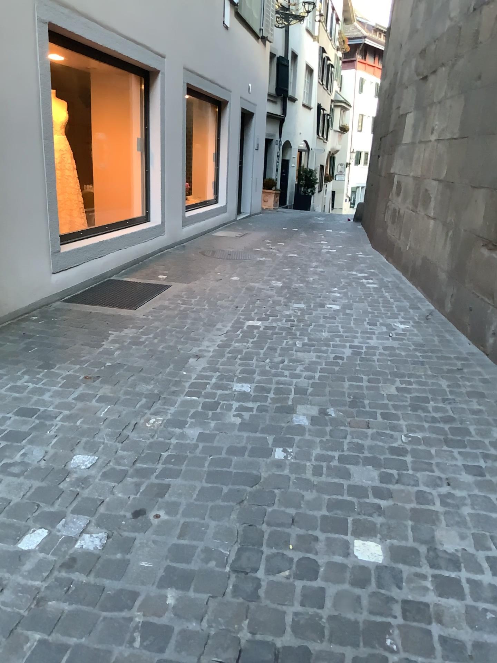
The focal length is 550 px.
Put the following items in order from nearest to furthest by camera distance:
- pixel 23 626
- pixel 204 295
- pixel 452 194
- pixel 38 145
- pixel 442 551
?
pixel 23 626 → pixel 442 551 → pixel 38 145 → pixel 452 194 → pixel 204 295

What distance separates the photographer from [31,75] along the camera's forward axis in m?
3.79

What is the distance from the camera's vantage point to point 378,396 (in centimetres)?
290

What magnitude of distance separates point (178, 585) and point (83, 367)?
1.79 meters

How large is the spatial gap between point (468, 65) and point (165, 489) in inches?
161

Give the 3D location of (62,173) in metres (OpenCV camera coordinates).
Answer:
(-1.46, -1.19, 4.33)

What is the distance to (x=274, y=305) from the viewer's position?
4.62 meters

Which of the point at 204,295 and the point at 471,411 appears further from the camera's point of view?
the point at 204,295

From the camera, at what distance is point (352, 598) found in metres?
1.59

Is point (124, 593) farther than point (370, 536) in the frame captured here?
No

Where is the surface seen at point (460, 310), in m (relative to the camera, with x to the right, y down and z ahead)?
(1.58, -0.10, 4.08)

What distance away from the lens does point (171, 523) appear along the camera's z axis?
75.2 inches

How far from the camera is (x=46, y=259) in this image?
415cm

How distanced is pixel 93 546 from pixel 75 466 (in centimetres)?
49

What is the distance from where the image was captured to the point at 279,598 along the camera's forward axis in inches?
62.5

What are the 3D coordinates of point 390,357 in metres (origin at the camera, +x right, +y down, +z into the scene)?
(0.90, 0.21, 3.44)

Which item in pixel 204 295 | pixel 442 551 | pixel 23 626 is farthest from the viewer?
pixel 204 295

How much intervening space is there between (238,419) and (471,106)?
3235 mm

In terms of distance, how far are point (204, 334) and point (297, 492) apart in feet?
6.36

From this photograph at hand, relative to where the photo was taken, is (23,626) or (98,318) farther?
(98,318)

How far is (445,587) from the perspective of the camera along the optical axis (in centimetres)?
163

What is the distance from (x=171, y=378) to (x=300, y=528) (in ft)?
4.71

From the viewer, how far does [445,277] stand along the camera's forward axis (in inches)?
176
